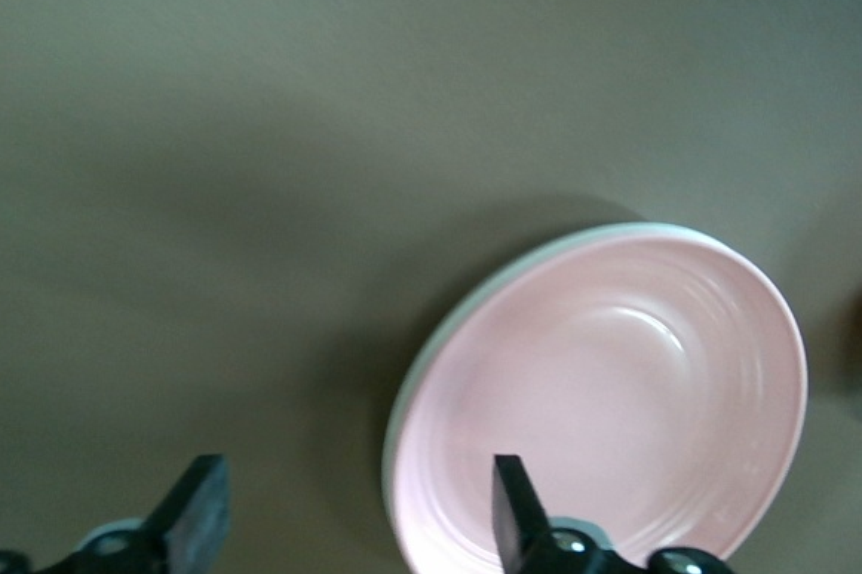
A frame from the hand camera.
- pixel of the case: not in this picture
- distance from fingertips to the pink plate @ (613, 404) (cm): 14.9
